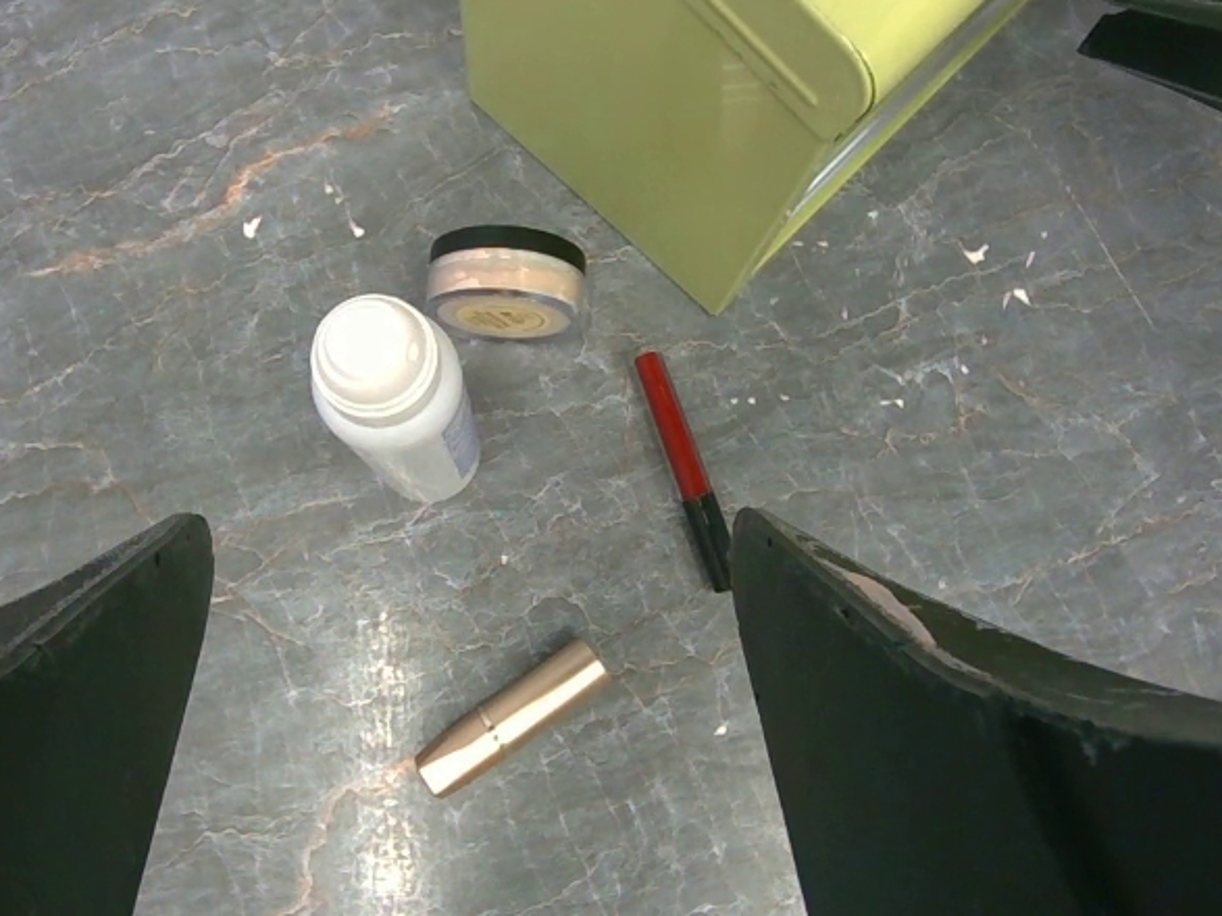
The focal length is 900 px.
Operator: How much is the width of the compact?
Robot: 58 mm
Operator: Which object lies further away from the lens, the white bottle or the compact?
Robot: the compact
